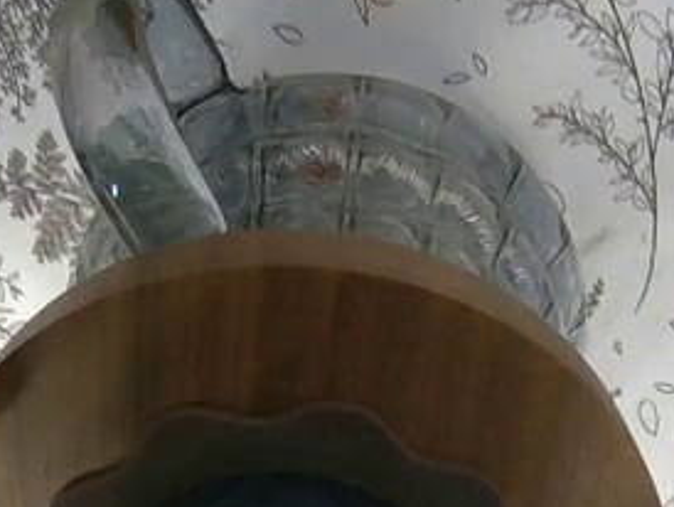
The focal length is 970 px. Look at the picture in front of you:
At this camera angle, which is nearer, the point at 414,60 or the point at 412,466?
the point at 412,466

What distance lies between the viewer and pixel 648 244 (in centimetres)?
22.1

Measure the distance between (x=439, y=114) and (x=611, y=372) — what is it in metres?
0.07

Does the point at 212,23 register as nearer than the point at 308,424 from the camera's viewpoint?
No

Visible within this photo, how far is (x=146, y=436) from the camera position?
11.3 cm

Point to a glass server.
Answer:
[407, 168]

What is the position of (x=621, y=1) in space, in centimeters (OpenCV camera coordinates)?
(5.8, -5.1, 20.7)

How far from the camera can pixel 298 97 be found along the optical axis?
20.7 cm

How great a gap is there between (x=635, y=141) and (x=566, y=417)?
0.12 m

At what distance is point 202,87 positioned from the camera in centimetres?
20.8

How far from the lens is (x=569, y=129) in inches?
8.42

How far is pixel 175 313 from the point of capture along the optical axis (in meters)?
0.11

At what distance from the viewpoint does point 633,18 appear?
0.21 metres

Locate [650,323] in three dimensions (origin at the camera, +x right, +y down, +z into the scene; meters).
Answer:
(0.072, 0.017, 0.226)

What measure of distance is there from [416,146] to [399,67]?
2.3cm

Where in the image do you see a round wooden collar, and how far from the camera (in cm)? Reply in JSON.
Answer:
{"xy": [284, 375], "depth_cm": 11.1}

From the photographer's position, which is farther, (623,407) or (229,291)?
(623,407)

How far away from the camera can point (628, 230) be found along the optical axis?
220 mm
